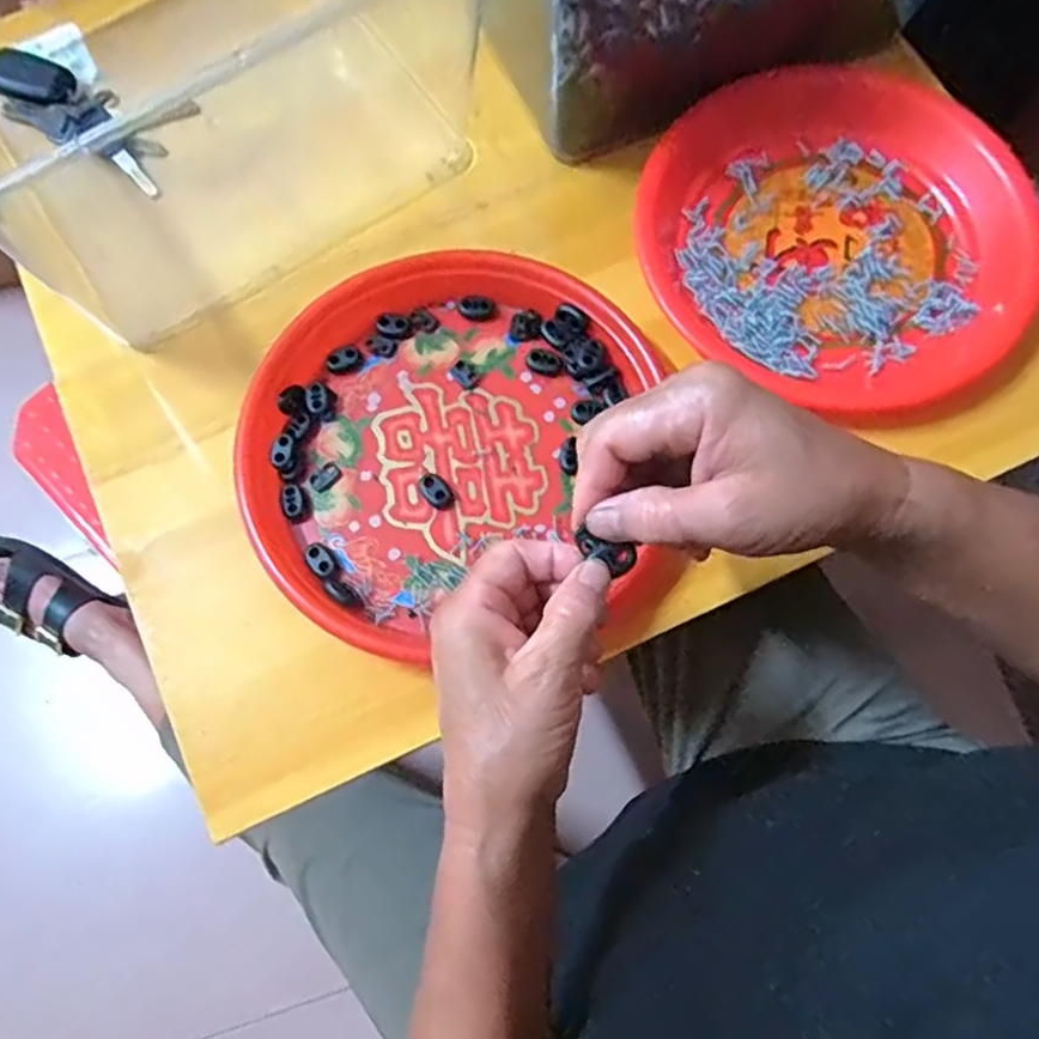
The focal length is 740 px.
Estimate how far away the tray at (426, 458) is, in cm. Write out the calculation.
Edges: (277, 587), (583, 281)
Actual size ≈ 24.4 cm
Size in the image = √((583 - 277)² + (587 - 281)²) = 433 px
Depth = focal length · actual size / size in the image = 740 · 24.4 / 433 = 41.7 cm
